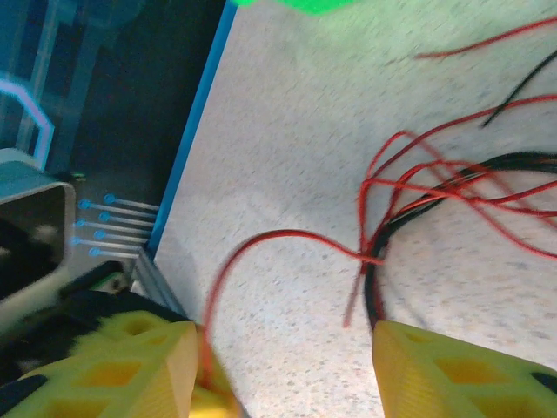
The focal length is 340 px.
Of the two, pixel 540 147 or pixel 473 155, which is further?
pixel 473 155

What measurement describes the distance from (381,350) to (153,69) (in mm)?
641

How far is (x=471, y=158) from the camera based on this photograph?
0.232m

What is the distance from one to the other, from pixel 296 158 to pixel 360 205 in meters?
0.111

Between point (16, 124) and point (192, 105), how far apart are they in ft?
0.926

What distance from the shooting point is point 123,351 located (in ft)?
0.242

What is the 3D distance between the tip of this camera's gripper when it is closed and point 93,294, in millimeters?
104

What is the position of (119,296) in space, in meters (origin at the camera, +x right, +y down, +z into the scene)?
(-0.073, 0.038, 0.155)

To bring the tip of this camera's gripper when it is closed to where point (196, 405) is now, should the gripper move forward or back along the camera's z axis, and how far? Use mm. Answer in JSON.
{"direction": "forward", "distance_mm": 23}

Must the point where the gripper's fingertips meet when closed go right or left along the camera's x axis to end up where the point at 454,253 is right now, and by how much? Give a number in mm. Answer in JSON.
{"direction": "right", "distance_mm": 117}

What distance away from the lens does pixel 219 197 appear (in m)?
0.489

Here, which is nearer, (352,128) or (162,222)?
(352,128)

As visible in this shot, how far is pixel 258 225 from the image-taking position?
0.405m

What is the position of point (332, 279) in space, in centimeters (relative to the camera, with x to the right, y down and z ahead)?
(4.7, 6.0, 30.5)

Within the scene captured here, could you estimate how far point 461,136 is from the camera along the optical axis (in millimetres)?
240

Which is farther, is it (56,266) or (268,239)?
(268,239)

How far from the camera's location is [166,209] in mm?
663

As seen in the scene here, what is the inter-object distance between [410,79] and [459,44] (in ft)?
0.137

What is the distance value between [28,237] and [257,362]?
0.288 m

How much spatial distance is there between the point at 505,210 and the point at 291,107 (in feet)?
0.846

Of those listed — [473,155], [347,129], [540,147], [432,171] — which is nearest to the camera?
[540,147]

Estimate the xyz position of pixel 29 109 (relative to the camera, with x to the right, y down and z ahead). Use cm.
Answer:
(-38.9, -16.0, 52.3)

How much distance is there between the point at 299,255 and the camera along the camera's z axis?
1.123 ft

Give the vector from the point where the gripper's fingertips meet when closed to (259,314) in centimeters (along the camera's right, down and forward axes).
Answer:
(-2.3, 7.7, 27.8)

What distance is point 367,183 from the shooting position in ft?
0.960

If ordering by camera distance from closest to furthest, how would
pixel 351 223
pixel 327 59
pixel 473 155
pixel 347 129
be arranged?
pixel 473 155 < pixel 351 223 < pixel 347 129 < pixel 327 59

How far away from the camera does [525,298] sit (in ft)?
0.638
